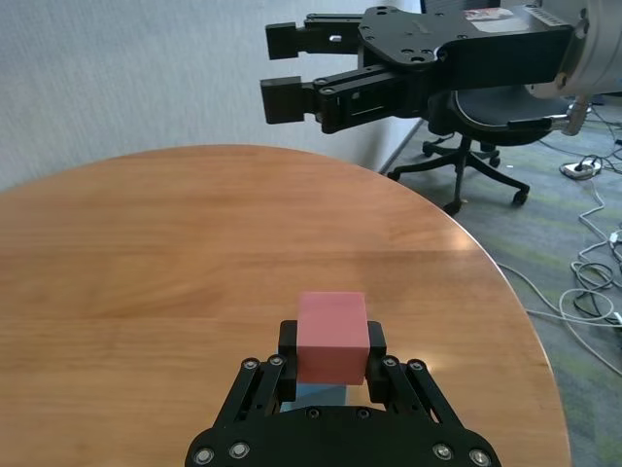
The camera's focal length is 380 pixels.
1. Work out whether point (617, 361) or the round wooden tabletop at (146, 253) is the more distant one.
Point (617, 361)
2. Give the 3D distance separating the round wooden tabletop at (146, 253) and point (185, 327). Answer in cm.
10.4 cm
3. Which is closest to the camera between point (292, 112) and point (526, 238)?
Point (292, 112)
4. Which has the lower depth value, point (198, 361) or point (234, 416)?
Point (234, 416)
